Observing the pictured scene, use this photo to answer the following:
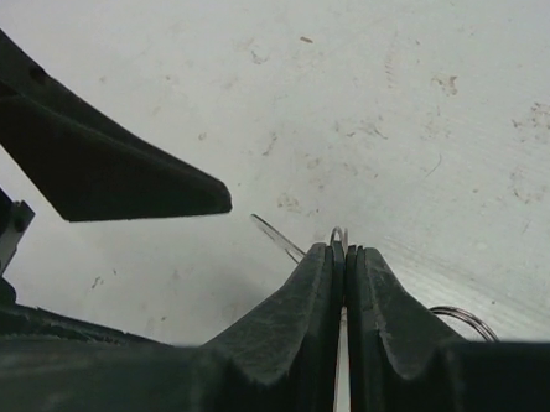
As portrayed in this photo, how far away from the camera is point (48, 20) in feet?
1.874

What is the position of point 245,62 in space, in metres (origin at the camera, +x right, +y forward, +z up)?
(-0.022, 0.435, 0.115)

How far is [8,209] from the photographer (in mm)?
235

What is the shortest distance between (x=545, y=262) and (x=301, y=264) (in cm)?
21.0

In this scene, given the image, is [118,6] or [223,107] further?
[118,6]

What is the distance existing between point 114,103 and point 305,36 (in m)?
0.175

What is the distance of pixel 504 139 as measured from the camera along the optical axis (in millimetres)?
317

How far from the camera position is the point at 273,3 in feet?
1.476

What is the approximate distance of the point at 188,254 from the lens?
0.383m

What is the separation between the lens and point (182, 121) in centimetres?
43.7

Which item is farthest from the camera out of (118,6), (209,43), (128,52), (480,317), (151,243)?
(118,6)

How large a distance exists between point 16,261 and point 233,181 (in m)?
0.189

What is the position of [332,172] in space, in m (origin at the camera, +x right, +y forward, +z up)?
(0.039, 0.360, 0.023)

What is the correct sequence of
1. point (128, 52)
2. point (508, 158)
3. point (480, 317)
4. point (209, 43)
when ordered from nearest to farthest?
point (480, 317)
point (508, 158)
point (209, 43)
point (128, 52)

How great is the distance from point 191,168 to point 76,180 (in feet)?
0.150

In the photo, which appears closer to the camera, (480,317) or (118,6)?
(480,317)

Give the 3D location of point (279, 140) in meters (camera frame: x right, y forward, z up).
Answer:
(0.004, 0.390, 0.047)

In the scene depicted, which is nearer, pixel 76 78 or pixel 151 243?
pixel 151 243

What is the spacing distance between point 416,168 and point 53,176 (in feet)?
0.685

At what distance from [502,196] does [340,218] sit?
10.2 centimetres

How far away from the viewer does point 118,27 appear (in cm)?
52.0

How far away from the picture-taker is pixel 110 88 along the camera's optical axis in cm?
48.8

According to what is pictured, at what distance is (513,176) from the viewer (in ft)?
1.000
